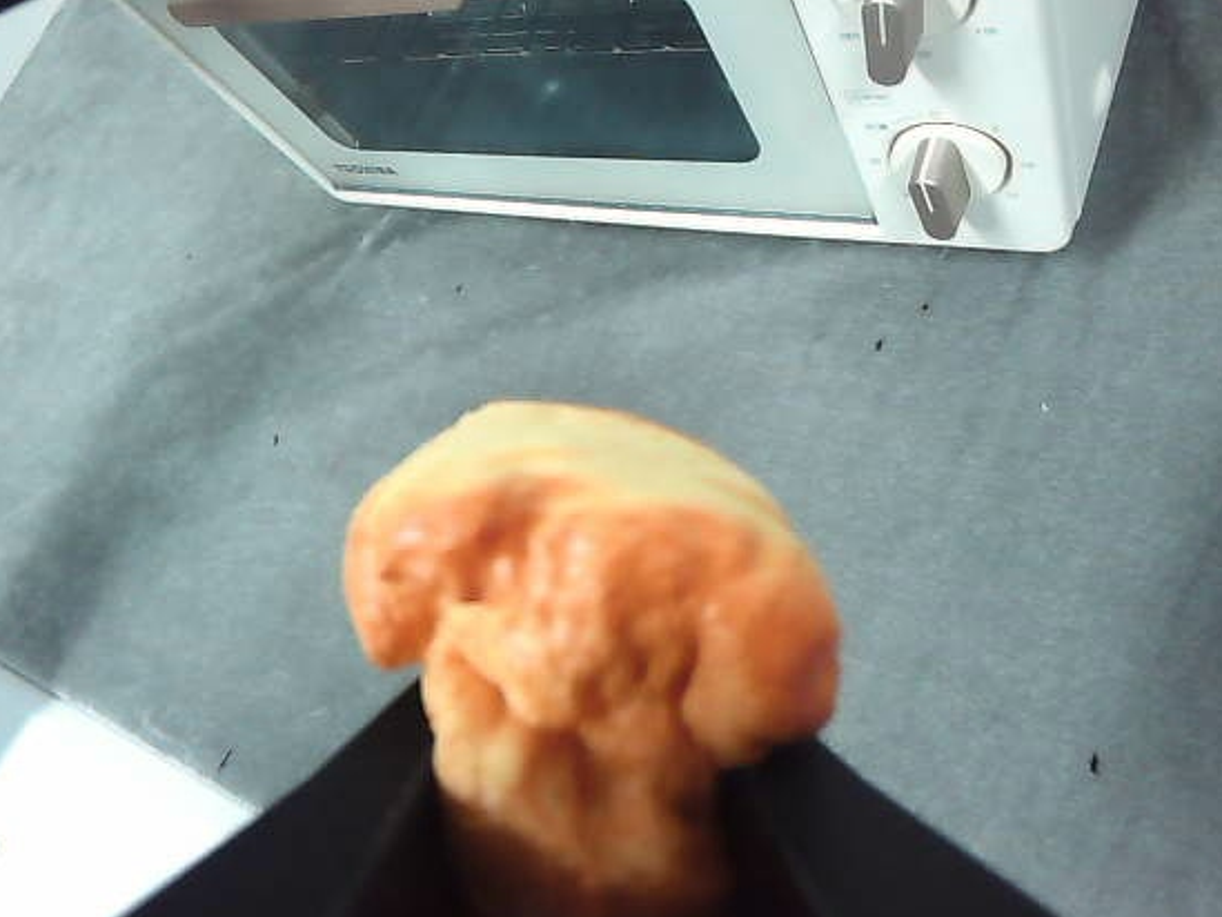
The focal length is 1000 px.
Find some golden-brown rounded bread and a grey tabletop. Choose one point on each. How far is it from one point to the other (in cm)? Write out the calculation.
Golden-brown rounded bread: pixel (593, 613), depth ≈ 7.8 cm
Grey tabletop: pixel (1094, 537), depth ≈ 32.5 cm
Gap in the image plane ≈ 16.7 cm
Depth gap = 32.5 - 7.8 = 24.7 cm
Total distance = √(gap in the image plane² + depth gap²) = √(16.7² + 24.7²) = 29.8 cm
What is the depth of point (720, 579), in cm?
8.1
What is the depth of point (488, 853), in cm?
8.2
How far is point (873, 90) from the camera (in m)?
0.296
